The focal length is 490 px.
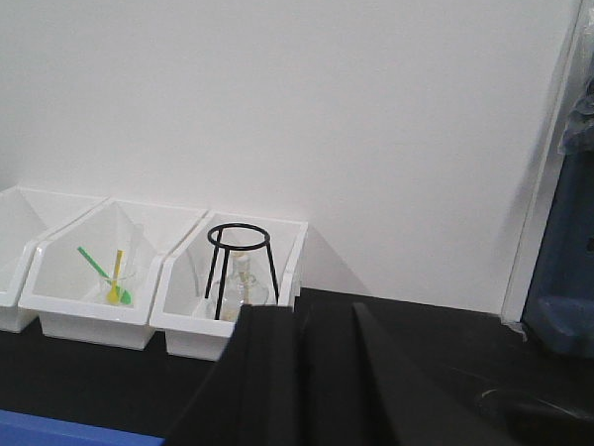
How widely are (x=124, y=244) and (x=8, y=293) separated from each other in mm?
213

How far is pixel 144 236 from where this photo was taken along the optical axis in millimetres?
783

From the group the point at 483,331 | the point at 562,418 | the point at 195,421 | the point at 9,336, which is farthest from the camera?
the point at 483,331

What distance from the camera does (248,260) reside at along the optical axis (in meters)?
0.65

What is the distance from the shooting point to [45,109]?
0.74m

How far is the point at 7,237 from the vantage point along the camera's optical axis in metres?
0.76

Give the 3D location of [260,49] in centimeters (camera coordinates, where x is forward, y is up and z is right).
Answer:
(67.3, 24.2, -5.1)

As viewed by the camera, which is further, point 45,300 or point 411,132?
point 411,132

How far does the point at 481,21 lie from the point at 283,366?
658mm

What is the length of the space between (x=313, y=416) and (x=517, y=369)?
0.65 m

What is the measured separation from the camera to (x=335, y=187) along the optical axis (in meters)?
0.73

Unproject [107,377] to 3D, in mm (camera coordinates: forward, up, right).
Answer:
(563, -174, -215)

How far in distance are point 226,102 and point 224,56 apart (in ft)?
0.21

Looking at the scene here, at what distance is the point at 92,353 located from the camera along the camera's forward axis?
0.60 m

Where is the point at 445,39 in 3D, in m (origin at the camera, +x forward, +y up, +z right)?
(0.642, 0.243, 0.195)

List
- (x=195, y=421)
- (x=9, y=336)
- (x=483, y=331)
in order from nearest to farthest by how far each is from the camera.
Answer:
(x=195, y=421)
(x=9, y=336)
(x=483, y=331)

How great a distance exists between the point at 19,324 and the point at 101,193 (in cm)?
24.0

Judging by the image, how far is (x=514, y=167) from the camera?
69.1 centimetres

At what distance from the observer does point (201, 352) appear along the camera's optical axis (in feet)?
1.96

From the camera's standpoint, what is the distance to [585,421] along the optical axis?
0.57 metres

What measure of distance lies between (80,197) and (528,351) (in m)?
0.70

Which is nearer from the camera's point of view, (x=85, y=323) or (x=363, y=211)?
(x=85, y=323)
